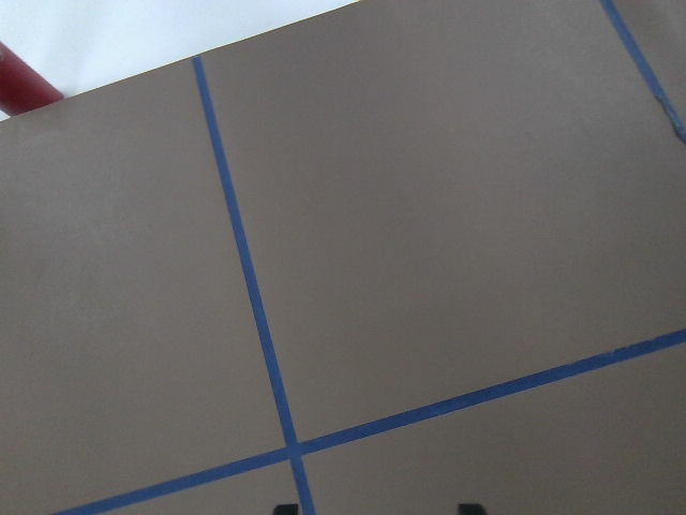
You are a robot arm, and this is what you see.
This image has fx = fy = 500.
- Next, the distance between the surface at (638,295) and the surface at (532,32).
- 26.3 cm
- What's the z-distance of the surface at (317,405) from the camera?
- 41.0 cm
- What is the depth value of the surface at (500,224)?
- 43.2 cm
- Please estimate how far the surface at (263,397) lies from the surface at (242,490).
- 7.4 cm
- Which lies at the greater depth: the surface at (32,33) or the surface at (263,397)?
- the surface at (32,33)
- Work out how far the surface at (638,295) is from the camera's viewpoint.
- 40.5 cm
- How far away from the viewer does the surface at (532,32) sit?
- 47.5 cm
- depth of the surface at (242,490)
- 40.0 cm
